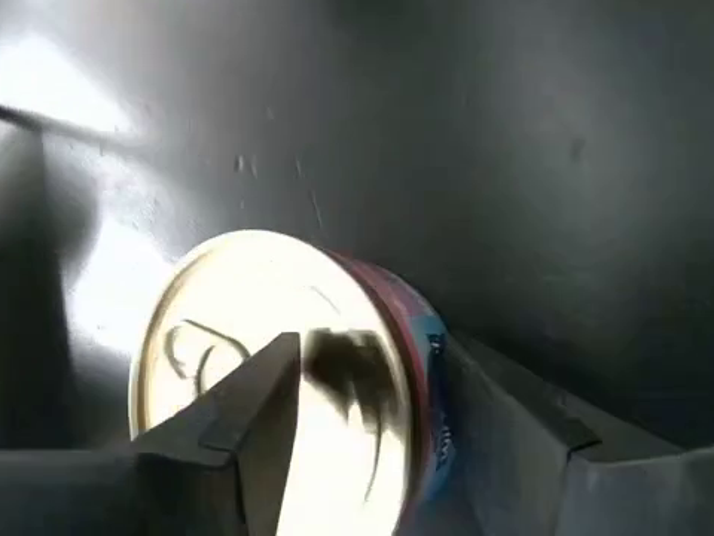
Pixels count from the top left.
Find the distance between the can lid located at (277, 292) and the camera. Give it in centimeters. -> about 11cm
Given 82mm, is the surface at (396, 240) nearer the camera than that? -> no
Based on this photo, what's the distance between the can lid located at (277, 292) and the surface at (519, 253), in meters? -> about 0.06m
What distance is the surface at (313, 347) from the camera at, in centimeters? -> about 11cm
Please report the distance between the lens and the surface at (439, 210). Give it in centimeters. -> about 14cm
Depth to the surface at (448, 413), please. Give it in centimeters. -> about 10cm
